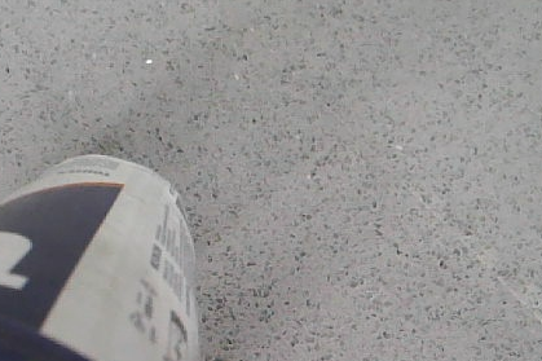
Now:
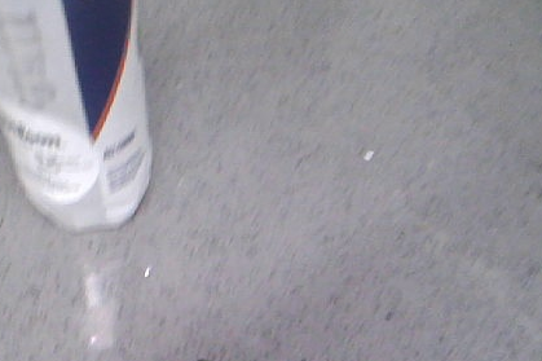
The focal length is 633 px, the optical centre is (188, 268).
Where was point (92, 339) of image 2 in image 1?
out of view
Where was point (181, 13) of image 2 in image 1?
out of view
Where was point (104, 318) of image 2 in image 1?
out of view
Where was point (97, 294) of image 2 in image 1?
out of view
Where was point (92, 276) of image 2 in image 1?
out of view
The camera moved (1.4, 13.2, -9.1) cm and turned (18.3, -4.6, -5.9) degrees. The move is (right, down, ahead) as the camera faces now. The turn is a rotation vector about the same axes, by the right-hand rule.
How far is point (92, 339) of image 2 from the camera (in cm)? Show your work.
In image 1: out of view, so can't triangulate
Estimated depth ≈ 33.1 cm
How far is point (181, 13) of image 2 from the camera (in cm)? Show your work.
In image 1: out of view, so can't triangulate
Estimated depth ≈ 45.6 cm
